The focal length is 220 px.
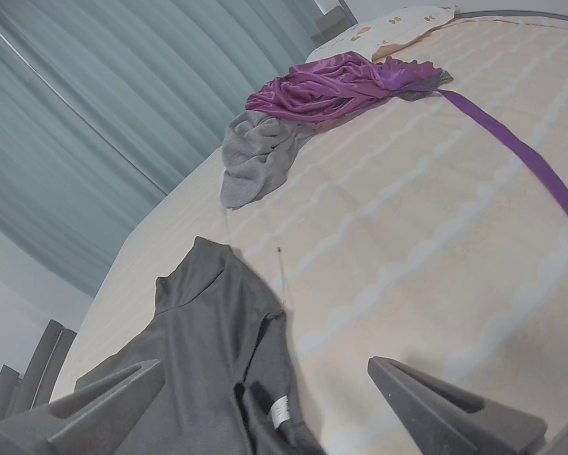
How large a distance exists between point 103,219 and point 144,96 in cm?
104.2

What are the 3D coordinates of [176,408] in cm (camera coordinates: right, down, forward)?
(-10.7, 18.2, 16.6)

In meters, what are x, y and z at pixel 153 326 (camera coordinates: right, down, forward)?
(-0.213, 0.159, 0.306)

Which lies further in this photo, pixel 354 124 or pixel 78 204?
pixel 78 204

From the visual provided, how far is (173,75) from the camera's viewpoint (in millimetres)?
1184

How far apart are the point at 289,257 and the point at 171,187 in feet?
5.241

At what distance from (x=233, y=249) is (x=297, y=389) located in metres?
0.226

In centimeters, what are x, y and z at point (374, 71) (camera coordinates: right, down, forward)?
(16.5, -27.8, 34.9)

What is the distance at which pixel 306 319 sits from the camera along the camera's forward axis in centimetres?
17.9

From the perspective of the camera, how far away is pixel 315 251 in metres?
0.228

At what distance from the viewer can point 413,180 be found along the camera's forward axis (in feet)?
0.696

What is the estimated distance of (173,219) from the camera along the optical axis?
0.710 metres

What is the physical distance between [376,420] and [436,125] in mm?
313

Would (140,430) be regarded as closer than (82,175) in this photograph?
Yes

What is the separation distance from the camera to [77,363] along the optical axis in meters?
0.449

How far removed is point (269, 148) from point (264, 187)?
7.4 centimetres

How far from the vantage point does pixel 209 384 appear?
0.171m

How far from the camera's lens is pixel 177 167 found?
1.491 meters

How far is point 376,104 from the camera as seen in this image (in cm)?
38.1

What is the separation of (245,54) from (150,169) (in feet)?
3.340

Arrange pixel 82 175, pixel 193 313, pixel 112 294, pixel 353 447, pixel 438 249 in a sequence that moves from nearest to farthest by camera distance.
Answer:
pixel 353 447 < pixel 438 249 < pixel 193 313 < pixel 112 294 < pixel 82 175

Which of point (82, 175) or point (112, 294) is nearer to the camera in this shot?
point (112, 294)

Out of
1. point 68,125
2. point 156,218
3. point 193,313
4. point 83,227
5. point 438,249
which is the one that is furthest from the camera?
point 83,227
